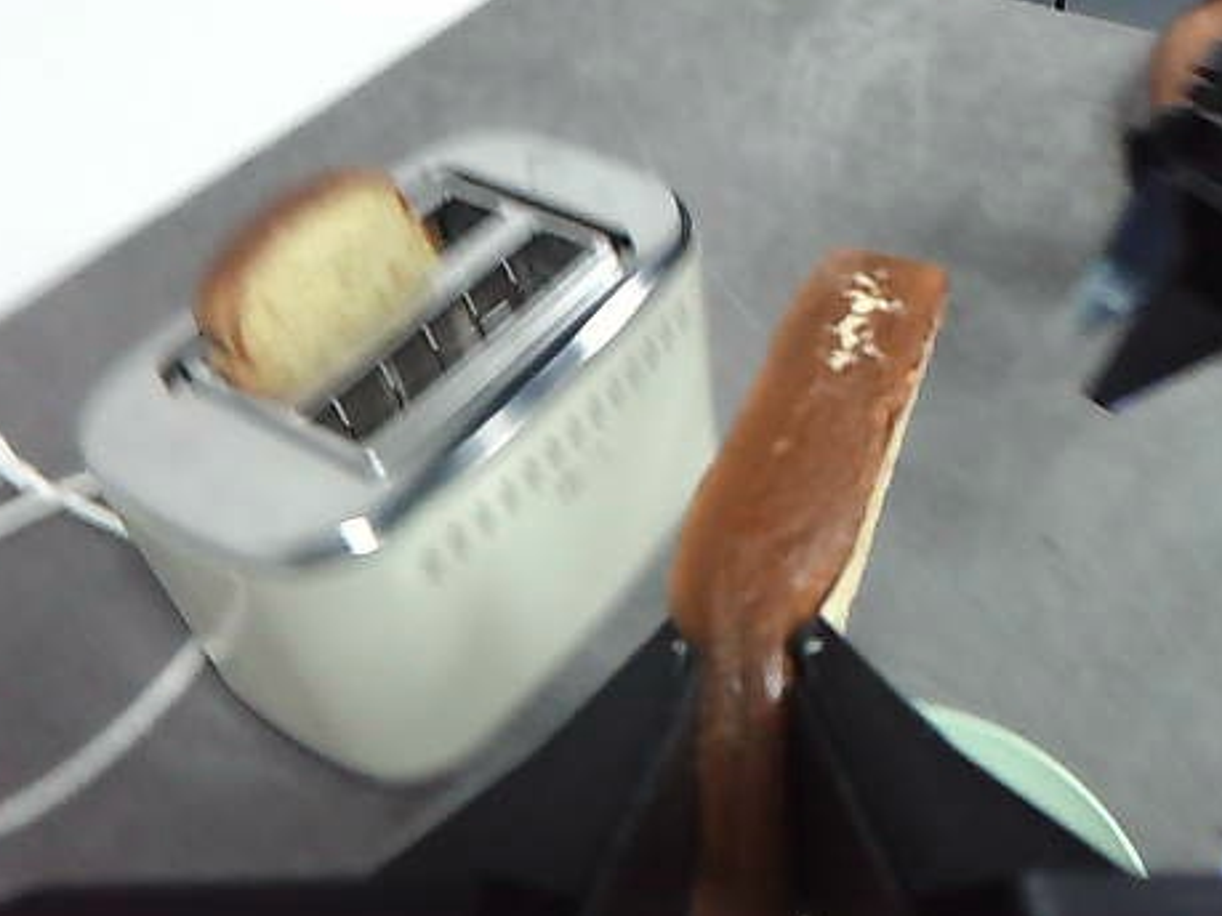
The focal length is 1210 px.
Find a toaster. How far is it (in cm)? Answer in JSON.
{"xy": [390, 547], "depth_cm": 41.9}
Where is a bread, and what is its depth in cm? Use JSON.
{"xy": [331, 264], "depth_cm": 48.5}
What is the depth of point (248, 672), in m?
0.512
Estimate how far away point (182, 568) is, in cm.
45.4
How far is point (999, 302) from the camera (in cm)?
74.9
